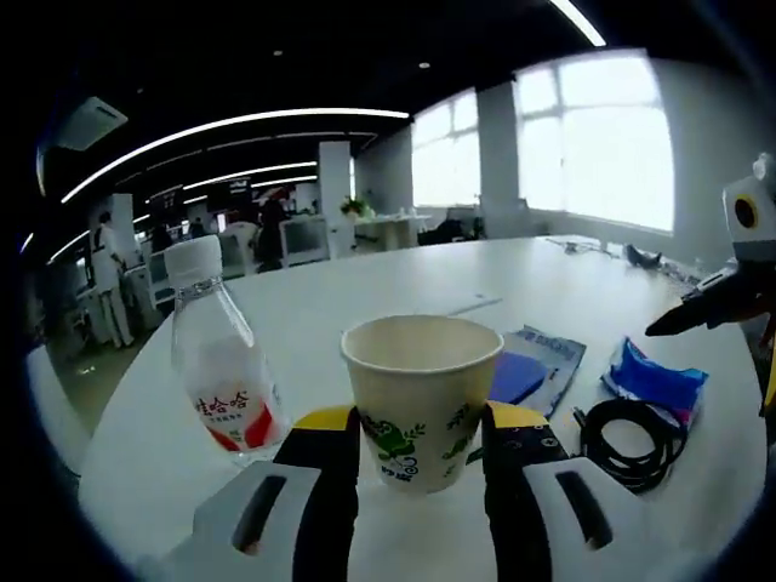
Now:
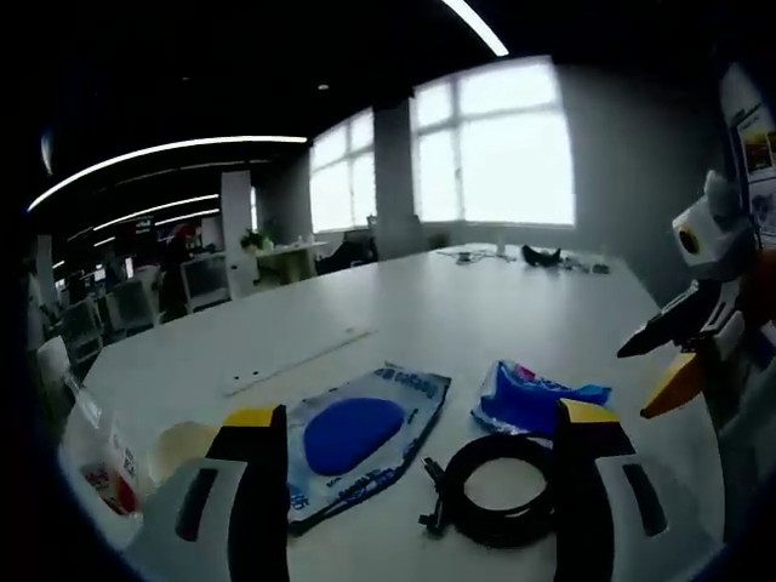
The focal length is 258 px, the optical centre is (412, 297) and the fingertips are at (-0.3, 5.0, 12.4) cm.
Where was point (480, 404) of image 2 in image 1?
[609, 371]
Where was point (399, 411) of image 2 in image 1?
[542, 368]
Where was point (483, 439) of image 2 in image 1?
[612, 401]
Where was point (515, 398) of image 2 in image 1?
[636, 371]
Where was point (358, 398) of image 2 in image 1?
[505, 353]
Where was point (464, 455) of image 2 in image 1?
[599, 410]
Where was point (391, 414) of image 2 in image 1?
[536, 369]
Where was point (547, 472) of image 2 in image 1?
[653, 434]
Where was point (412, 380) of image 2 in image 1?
[552, 343]
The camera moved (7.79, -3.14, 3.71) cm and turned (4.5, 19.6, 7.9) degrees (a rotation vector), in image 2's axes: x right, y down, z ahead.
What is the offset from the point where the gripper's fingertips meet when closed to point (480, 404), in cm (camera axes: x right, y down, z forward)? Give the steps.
In image 1: (609, 371)
Lens distortion: large, but it mostly cancels out here
With the camera's turn undone = (609, 371) rotated by (-4.5, -19.6, -7.9) degrees = (505, 360)
Shift in y = 360 − 404 = -44 px
Pixels from centre = 360 − 297 = 63 px
Depth = (focal length × move down − pixels from centre × move ahead) ÷ shift = (258 × (-3.14) − 63 × 3.71) ÷ (-44) = (-810.12 − 233.73) ÷ (-44) = -1043.85 ÷ (-44) = 23.7 cm
Right of the camera ≈ 6.7 cm
Down from the camera ≈ 10.7 cm
From the fingertips = (right, down, depth) − fingertips = (6.7, 10.7, 23.7) − (-0.3, 5.0, 12.4) = (7.0, 5.7, 11.3) cm
Between the fingers? no
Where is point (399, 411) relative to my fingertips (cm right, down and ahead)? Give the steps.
In image 1: (542, 368)
Lens distortion: too large to triangulate
Depth ≈ 24.7 cm
Right of the camera ≈ -1.3 cm
Down from the camera ≈ 11.8 cm
From the fingertips = (right, down, depth) − fingertips = (-1.3, 11.8, 24.7) − (-0.3, 5.0, 12.4) = (-1.0, 6.8, 12.3) cm
Between the fingers? no
